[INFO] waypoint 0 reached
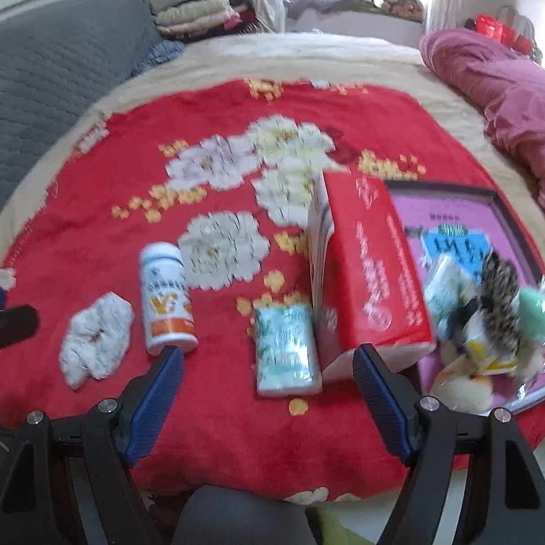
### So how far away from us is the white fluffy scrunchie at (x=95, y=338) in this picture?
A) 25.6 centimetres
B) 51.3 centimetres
A

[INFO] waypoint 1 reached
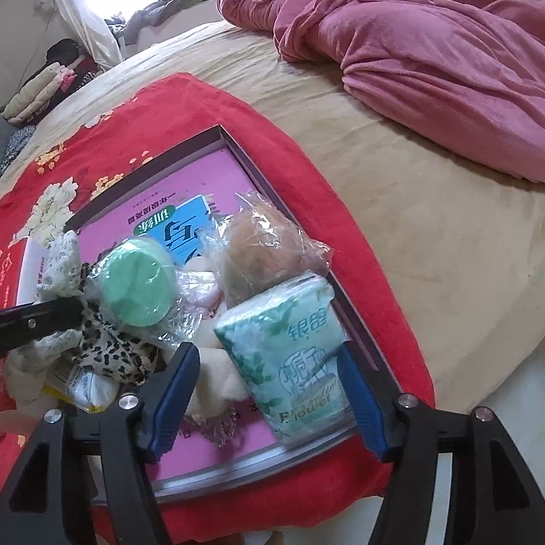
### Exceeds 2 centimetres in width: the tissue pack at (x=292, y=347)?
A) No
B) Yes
B

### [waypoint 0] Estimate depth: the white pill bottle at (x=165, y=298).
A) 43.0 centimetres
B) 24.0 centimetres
B

